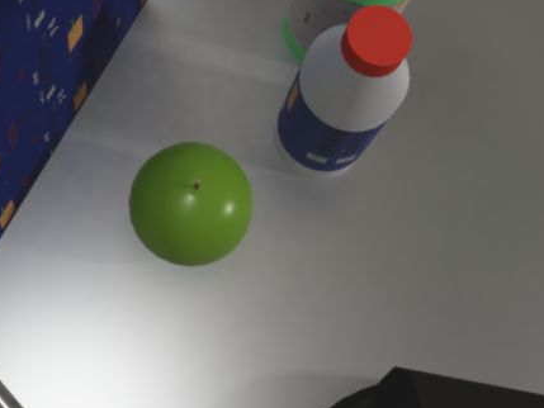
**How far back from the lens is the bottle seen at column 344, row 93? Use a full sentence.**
The bottle seen at column 344, row 93 lies at roughly 44.1 cm from the camera.

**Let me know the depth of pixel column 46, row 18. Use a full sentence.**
Seen from the camera, pixel column 46, row 18 lies at a depth of 38.3 cm.

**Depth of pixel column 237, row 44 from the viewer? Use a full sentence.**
Looking through the camera, pixel column 237, row 44 is about 55.5 cm away.

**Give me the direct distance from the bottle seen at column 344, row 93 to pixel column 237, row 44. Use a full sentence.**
A string stretched from the bottle seen at column 344, row 93 to pixel column 237, row 44 would measure 13.3 cm.

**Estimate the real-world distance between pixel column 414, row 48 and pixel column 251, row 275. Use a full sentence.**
The real-world distance between pixel column 414, row 48 and pixel column 251, row 275 is approximately 17.6 cm.

